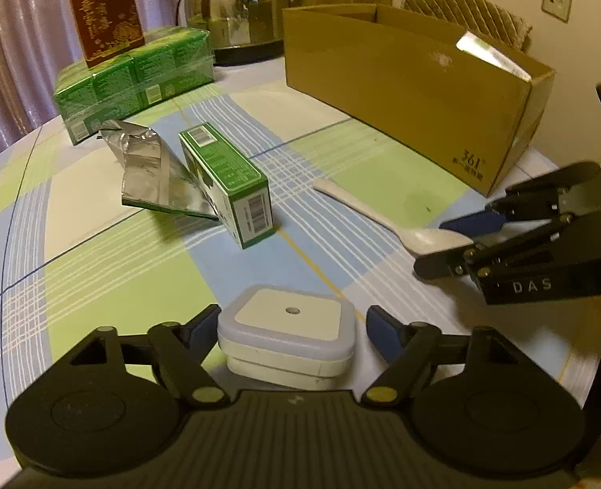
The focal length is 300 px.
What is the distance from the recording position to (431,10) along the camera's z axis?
0.593 meters

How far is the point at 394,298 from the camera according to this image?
0.184 m

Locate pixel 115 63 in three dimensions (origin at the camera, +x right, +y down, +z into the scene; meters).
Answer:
(-0.260, -0.255, 0.299)

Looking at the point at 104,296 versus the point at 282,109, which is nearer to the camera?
the point at 104,296

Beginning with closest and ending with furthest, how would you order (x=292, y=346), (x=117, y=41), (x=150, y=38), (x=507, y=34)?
(x=292, y=346), (x=117, y=41), (x=150, y=38), (x=507, y=34)

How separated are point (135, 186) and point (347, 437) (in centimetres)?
20.3

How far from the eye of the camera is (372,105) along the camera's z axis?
0.292m

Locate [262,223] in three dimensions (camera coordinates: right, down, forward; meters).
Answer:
(-0.027, -0.014, 0.208)

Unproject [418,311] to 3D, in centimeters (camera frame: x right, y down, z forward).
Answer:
(7.5, 4.3, 17.6)

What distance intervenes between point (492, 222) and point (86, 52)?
21.48 inches

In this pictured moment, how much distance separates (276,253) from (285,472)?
0.578 feet

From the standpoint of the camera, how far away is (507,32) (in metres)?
0.488

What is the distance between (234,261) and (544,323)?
0.774ft

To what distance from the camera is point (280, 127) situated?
1.060ft

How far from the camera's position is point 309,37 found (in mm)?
294

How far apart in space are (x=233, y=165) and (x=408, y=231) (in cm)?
13.4

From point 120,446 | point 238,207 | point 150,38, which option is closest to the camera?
point 120,446

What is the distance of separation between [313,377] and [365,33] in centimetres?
29.9

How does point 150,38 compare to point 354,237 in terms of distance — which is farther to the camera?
point 150,38

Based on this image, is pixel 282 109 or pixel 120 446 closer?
pixel 120 446

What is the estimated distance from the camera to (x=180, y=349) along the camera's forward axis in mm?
81

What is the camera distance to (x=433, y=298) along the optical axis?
18.1 centimetres

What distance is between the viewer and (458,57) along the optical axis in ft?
0.607
